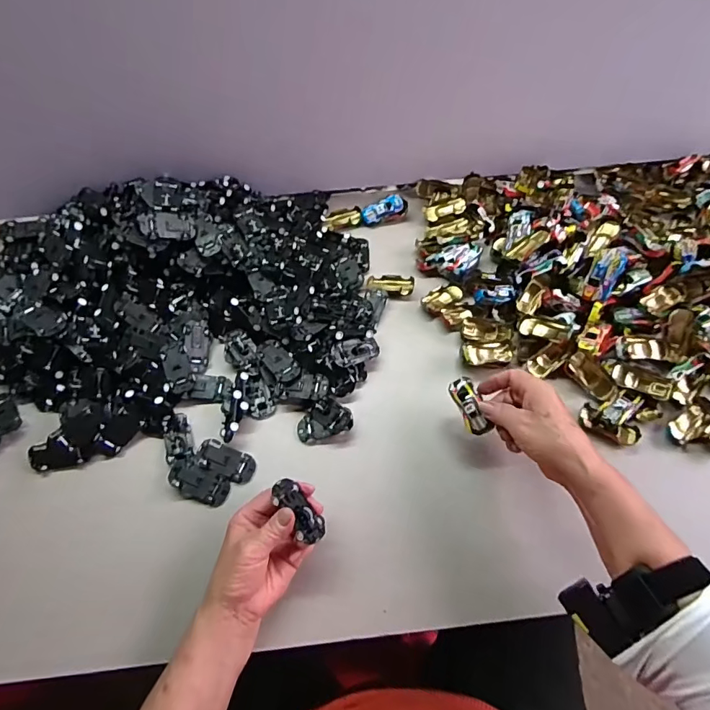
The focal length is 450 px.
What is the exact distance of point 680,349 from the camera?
0.542m

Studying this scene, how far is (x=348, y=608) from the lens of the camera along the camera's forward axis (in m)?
0.436

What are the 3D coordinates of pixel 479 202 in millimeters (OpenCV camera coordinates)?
(189, -232, 686)

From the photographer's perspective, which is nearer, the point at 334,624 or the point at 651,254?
the point at 334,624

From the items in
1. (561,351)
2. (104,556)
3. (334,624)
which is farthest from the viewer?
(561,351)

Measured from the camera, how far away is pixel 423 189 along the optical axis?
2.277 feet

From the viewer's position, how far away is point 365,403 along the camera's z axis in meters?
0.538

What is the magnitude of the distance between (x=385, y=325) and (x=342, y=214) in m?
0.202

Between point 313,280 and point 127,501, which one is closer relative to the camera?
point 127,501

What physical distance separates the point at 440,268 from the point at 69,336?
18.23 inches

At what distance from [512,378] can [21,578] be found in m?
0.551

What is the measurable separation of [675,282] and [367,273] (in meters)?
0.388

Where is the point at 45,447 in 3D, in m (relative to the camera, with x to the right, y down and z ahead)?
(-0.342, 0.103, 0.499)

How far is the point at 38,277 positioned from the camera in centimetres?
54.3

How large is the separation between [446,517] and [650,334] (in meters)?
0.332

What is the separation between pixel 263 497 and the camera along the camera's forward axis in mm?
447

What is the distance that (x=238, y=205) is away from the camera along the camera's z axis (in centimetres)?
62.4

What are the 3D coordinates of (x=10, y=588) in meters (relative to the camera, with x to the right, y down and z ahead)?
(-0.358, 0.242, 0.468)

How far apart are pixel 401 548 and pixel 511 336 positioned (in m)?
0.281

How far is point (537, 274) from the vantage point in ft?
1.872

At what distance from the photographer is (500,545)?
46.0 centimetres

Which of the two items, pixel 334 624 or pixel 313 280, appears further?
pixel 313 280

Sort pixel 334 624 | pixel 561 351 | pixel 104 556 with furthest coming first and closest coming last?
pixel 561 351 > pixel 104 556 > pixel 334 624
